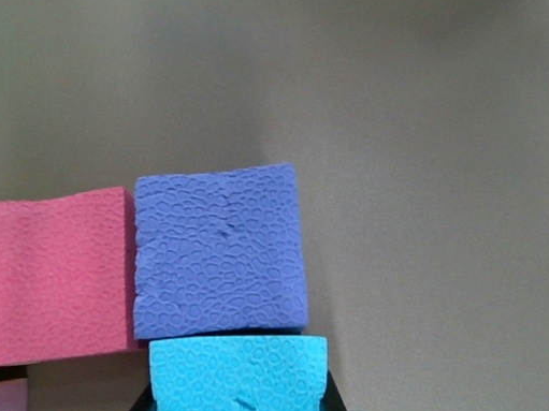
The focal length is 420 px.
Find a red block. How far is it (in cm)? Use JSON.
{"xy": [45, 293], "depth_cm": 13.9}
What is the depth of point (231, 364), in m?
0.132
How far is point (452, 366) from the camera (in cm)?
18.5
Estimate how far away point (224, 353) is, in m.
0.132
